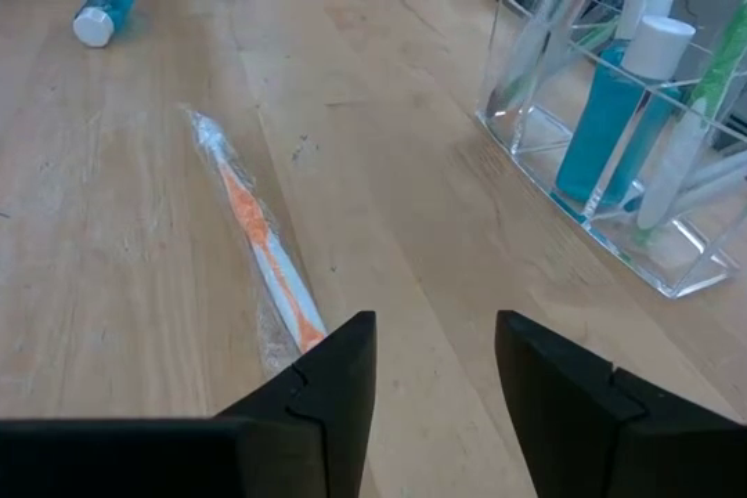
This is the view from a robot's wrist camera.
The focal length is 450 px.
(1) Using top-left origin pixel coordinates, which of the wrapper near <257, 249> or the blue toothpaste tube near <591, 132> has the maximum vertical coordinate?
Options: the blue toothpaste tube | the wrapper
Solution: the wrapper
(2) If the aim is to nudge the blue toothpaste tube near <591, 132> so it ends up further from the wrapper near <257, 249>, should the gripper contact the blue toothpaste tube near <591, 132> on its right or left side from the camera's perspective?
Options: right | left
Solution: left
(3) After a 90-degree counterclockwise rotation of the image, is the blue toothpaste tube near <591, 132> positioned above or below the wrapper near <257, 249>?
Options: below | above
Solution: above
